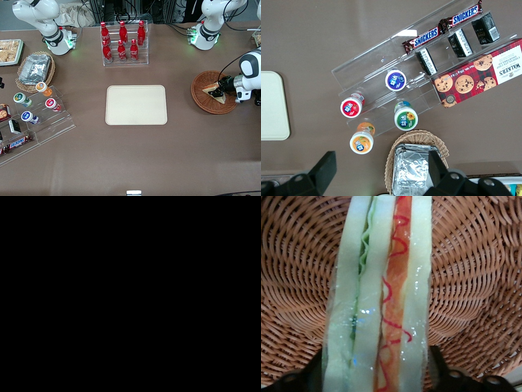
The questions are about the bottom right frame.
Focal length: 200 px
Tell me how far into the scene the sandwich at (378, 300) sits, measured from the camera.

The camera is 10.8 cm from the sandwich at (378, 300).

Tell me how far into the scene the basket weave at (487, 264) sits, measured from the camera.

The camera is 16.1 cm from the basket weave at (487, 264).

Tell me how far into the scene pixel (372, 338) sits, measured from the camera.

The camera is 10.5 cm from pixel (372, 338).

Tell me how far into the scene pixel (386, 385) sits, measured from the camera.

The camera is 10.3 cm from pixel (386, 385).

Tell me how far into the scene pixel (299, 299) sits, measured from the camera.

The camera is 18.9 cm from pixel (299, 299).

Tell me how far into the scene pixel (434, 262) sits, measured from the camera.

The camera is 15.7 cm from pixel (434, 262).

